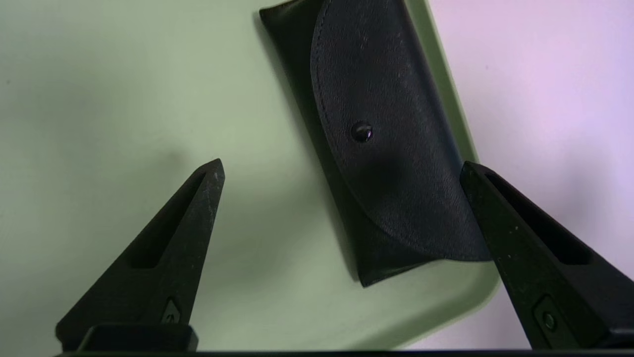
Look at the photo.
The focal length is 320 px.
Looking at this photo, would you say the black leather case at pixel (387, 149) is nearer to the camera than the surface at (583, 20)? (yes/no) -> Yes
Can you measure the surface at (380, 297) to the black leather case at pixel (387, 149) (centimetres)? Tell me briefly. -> From the surface at (380, 297) to the black leather case at pixel (387, 149) it is 9.0 centimetres.
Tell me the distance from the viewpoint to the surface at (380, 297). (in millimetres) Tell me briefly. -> In this image, the depth of the surface at (380, 297) is roughly 188 millimetres.
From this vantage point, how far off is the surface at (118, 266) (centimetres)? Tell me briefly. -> The surface at (118, 266) lies at roughly 7.4 centimetres from the camera.
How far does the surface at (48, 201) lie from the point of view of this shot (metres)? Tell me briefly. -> In this image, the depth of the surface at (48, 201) is roughly 0.153 metres.
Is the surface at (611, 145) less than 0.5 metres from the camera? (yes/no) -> Yes
